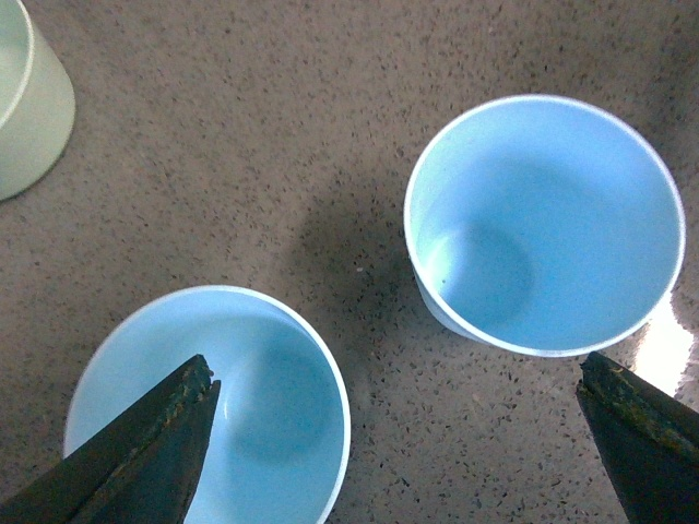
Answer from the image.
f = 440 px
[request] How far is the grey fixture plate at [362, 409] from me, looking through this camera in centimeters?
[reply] I can't find the grey fixture plate in this picture.
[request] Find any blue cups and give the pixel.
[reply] [547, 224]
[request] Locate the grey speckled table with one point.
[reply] [273, 164]
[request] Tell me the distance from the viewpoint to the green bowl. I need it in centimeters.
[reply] 19.8 cm
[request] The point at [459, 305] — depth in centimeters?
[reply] 20.2 cm
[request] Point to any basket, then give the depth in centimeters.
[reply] I'd need a view that shows the basket, and this one doesn't.
